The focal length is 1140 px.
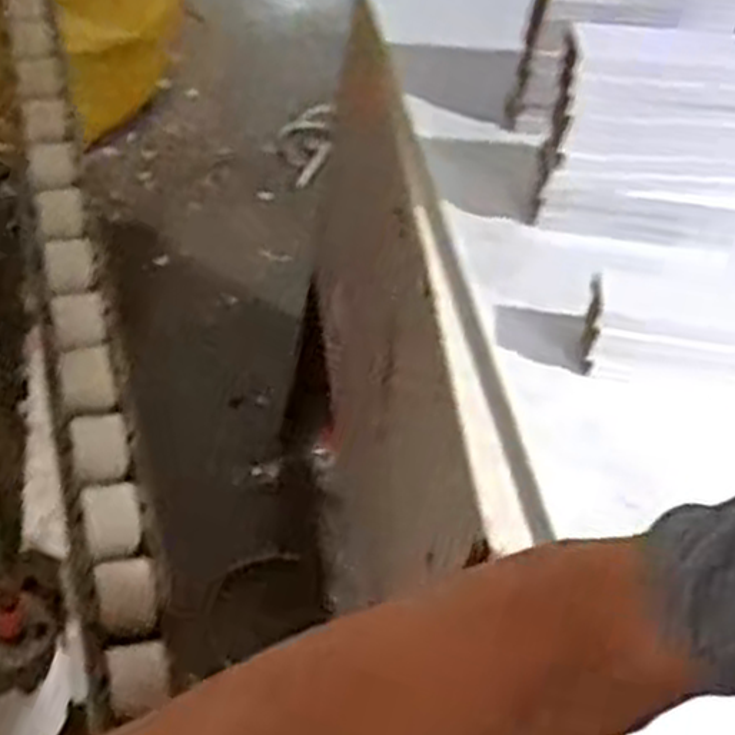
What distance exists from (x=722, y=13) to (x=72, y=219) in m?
0.584

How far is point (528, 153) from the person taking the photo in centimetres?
96.2

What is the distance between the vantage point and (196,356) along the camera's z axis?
1.902 metres

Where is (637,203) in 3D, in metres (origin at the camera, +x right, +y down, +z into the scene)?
(0.200, -0.122, 0.898)

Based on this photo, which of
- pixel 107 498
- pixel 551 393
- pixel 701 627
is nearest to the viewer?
pixel 701 627

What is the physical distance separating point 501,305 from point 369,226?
1.561ft

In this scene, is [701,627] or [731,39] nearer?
[701,627]

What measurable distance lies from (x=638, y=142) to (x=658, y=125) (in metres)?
0.018

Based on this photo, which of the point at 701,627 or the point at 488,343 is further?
the point at 488,343

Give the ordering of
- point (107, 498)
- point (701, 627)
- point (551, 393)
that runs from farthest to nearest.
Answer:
point (551, 393), point (107, 498), point (701, 627)

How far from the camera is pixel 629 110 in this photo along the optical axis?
85.1 cm

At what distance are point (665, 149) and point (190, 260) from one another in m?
1.164

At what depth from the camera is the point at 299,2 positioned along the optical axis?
272.9 centimetres

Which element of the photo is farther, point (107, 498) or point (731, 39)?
point (731, 39)

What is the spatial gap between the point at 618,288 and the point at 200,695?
1.734 feet

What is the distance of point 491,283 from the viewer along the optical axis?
86.0 centimetres

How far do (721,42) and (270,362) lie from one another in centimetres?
114.6

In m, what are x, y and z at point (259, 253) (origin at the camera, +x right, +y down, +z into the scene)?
(-0.188, -0.193, 1.953)

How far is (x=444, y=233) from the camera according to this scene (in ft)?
2.857

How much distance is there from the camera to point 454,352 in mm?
812

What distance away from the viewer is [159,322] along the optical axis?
1.918m

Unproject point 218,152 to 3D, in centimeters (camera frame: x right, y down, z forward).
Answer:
(-28.4, -40.3, 214.9)

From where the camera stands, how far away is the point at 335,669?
367mm
